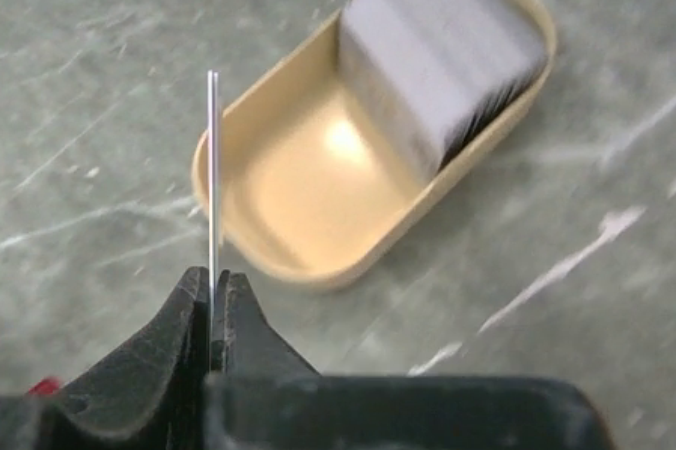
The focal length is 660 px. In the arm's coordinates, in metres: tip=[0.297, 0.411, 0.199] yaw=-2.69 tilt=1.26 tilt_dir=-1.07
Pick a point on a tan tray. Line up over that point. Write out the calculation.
Tan tray: pixel (324, 199)
Going straight down, the gripper lands at: (291, 385)
Offset right in the picture ≈ 0.020 m
Offset up in the picture ≈ 0.095 m
Picture right, in the arm's axes = (cos(yaw), sin(yaw)) = (cos(-2.69), sin(-2.69)) = (-0.900, -0.436)
Picture up, in the arm's axes = (-sin(yaw), cos(yaw)) = (0.436, -0.900)
Move = offset right · picture right + offset up · picture up = 0.020 · (-0.900, -0.436) + 0.095 · (0.436, -0.900) = (0.023, -0.094) m
Target = tip + move = (0.297, 0.411) + (0.023, -0.094) = (0.320, 0.317) m
Length of the move = √(0.023² + (-0.094)²) = 0.097 m
Already lined up (within 0.02 m)? 0.097 ≥ 0.02, so no
